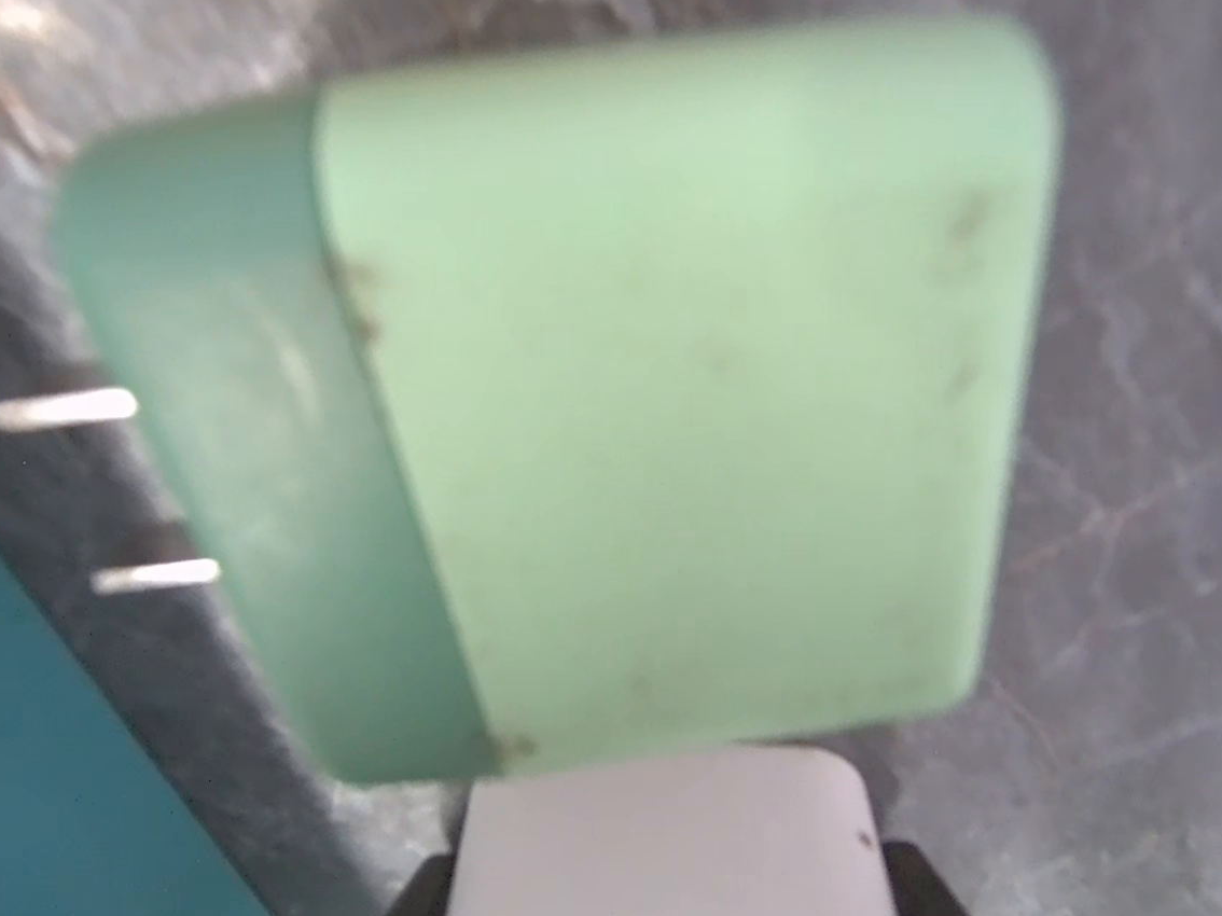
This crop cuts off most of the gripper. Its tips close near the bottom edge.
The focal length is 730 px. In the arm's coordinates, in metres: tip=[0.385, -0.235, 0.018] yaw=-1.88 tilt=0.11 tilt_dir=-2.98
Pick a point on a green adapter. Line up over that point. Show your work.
Green adapter: pixel (568, 341)
Where the gripper would land: (648, 852)
Offset right in the picture ≈ -0.005 m
Offset up in the picture ≈ 0.080 m
Picture right, in the arm's axes = (cos(yaw), sin(yaw)) = (cos(-1.88), sin(-1.88)) = (-0.304, -0.953)
Picture up, in the arm's axes = (-sin(yaw), cos(yaw)) = (0.953, -0.304)
Move = offset right × picture right + offset up × picture up = -0.005 × (-0.304, -0.953) + 0.080 × (0.953, -0.304) = (0.078, -0.020) m
New position = tip + move = (0.385, -0.235) + (0.078, -0.020) = (0.463, -0.255) m
Distance to move = √(0.078² + (-0.020)²) = 0.081 m
Already lined up (within 0.02 m)? 0.081 ≥ 0.02, so no
